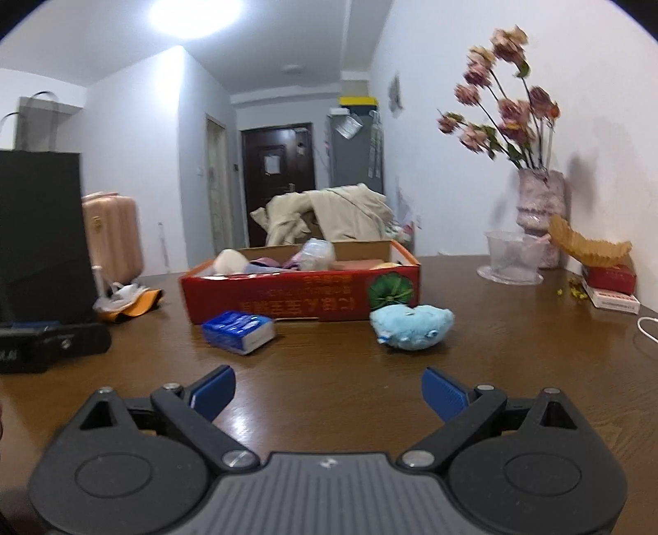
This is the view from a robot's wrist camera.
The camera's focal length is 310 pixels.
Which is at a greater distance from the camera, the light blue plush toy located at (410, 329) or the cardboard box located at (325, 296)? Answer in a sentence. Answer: Of the pair the light blue plush toy located at (410, 329) and the cardboard box located at (325, 296), the one farther out is the cardboard box.
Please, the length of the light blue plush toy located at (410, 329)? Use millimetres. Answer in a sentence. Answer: The overall length of the light blue plush toy located at (410, 329) works out to 83 mm.
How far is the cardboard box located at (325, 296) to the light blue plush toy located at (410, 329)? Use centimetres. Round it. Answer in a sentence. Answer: The Euclidean distance from the cardboard box located at (325, 296) to the light blue plush toy located at (410, 329) measures 13 cm.
